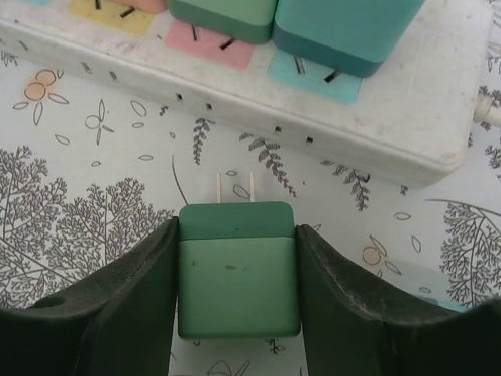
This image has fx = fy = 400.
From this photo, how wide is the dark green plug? 4 cm.
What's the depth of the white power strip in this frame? 14 cm.
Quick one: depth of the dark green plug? 13 cm.
